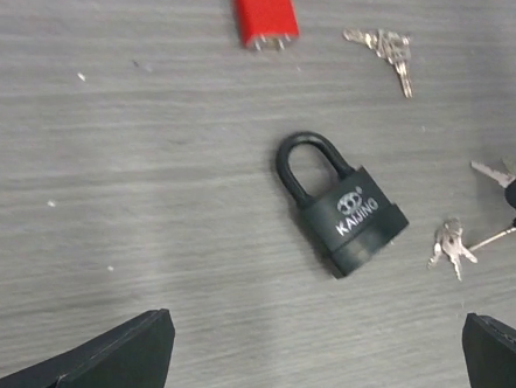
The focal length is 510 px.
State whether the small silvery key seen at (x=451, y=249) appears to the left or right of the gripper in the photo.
Right

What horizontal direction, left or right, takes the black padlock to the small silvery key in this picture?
Right

